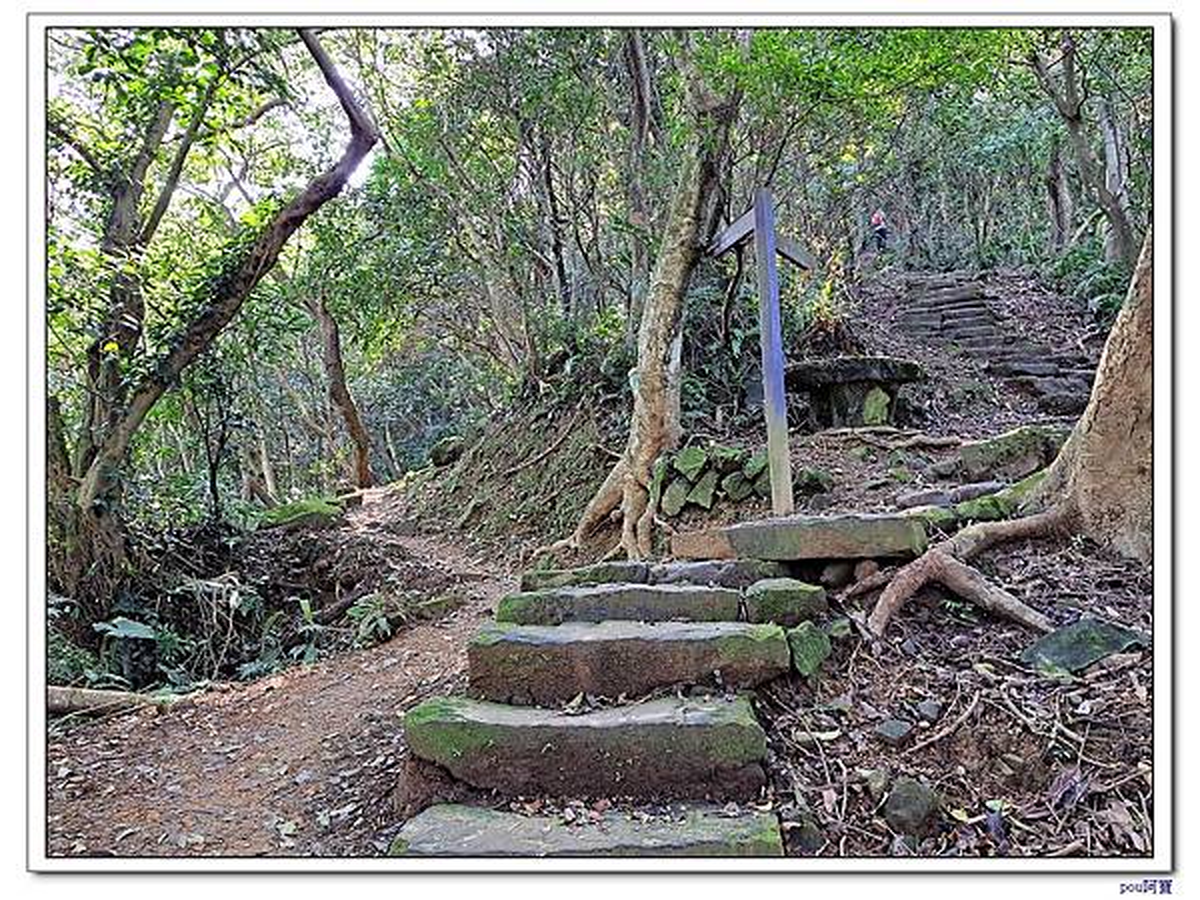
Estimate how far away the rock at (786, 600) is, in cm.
337.5
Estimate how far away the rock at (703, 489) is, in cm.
623.0
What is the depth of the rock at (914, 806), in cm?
247.5
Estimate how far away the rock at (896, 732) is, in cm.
279.2
